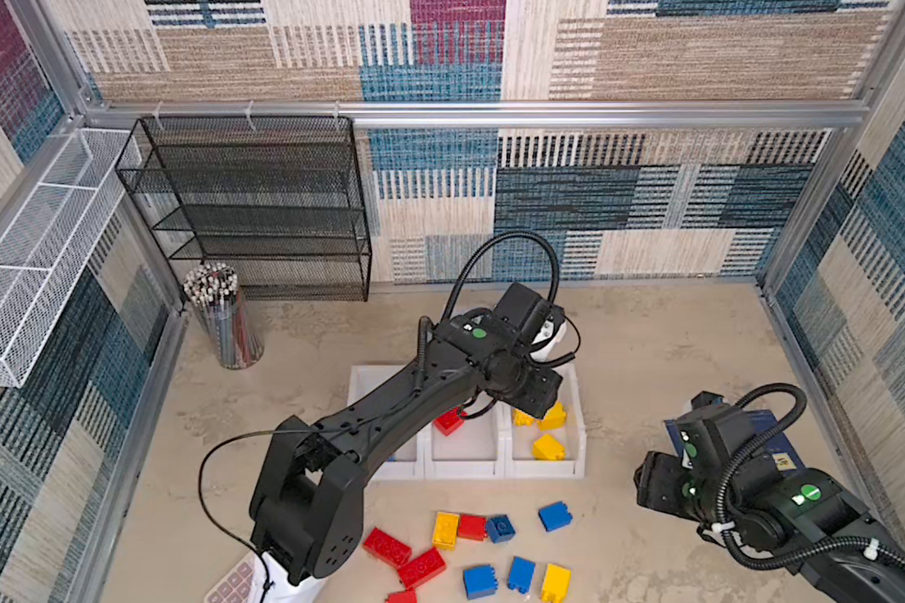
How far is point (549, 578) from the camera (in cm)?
84.2
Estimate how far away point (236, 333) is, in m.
1.047
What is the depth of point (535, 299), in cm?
72.1
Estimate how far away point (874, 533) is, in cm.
50.9
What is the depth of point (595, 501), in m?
0.932
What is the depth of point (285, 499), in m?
0.563
